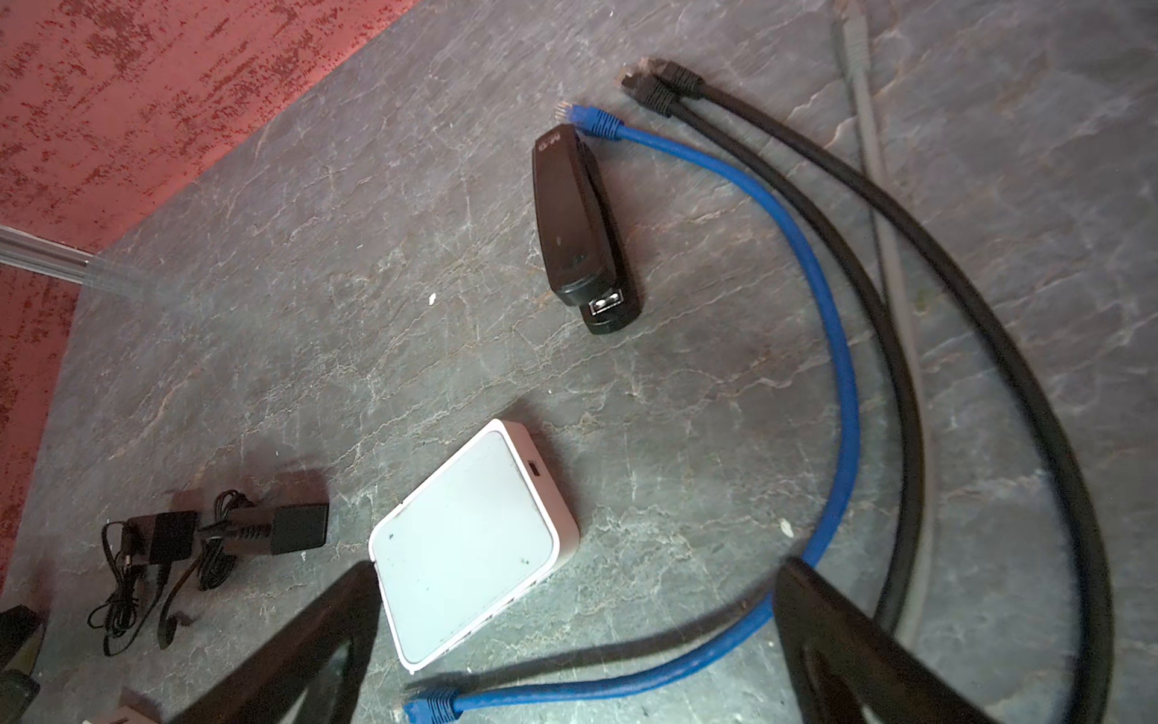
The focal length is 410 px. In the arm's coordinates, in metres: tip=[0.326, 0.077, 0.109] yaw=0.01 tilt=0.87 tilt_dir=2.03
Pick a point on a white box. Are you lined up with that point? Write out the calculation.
White box: at (480, 534)
Where the gripper would land if lowered vertically: (671, 535)
Offset right in the image ≈ -0.084 m
Offset up in the image ≈ 0.000 m
Image right, in the arm's axes = (cos(yaw), sin(yaw)) = (cos(0.01), sin(0.01)) = (1.000, 0.010)
Image up, in the arm's axes = (-sin(yaw), cos(yaw)) = (-0.010, 1.000)
Move = offset right * image right + offset up * image up = -0.084 * (1.000, 0.010) + 0.000 * (-0.010, 1.000) = (-0.084, -0.001) m
Goal = tip + move = (0.326, 0.077) + (-0.084, -0.001) = (0.242, 0.076) m
Length of the move = sqrt((-0.084)^2 + (-0.001)^2) = 0.084 m
Lined up (within 0.02 m)? 0.084 >= 0.02, so no
